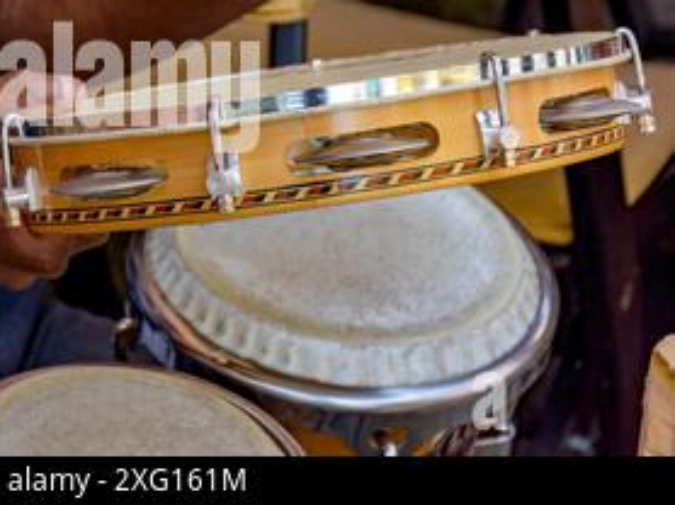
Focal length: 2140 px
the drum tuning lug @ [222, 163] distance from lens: 858 mm.
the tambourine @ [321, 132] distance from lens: 864 mm.
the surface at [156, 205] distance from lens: 876 mm.
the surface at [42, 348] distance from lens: 1199 mm.
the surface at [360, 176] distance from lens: 870 mm.
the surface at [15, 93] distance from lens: 886 mm.
